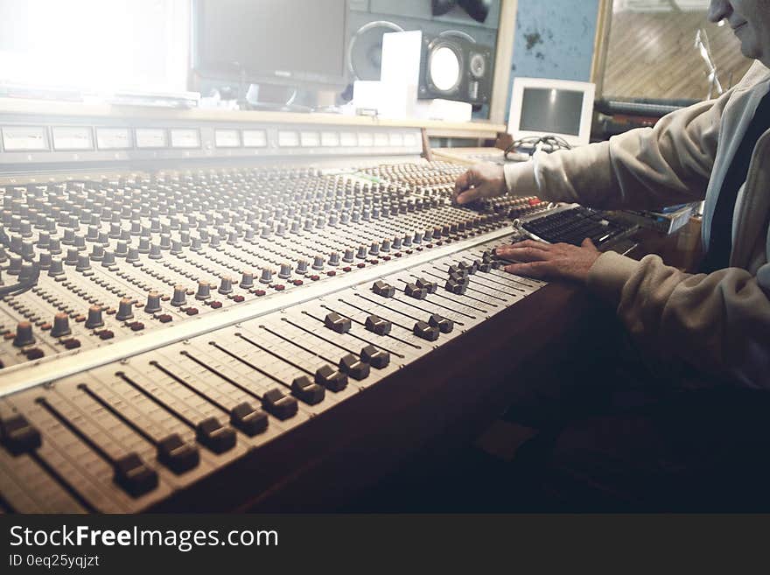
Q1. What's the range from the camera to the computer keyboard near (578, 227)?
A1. Looks like 59.4 inches.

